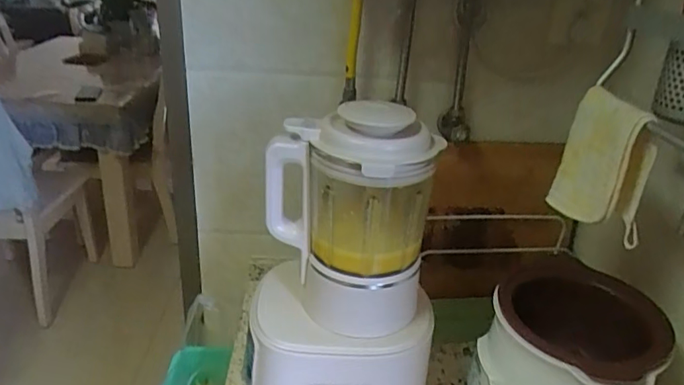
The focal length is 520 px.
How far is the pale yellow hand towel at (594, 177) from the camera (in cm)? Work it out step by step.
Edges: (629, 103), (586, 223)
Real size ≈ 14.5 cm
Size in the image = √((629 − 586)² + (223 − 103)²) = 127 px
Depth = focal length × real size / size in the image = 520 × 14.5 / 127 = 59.4 cm
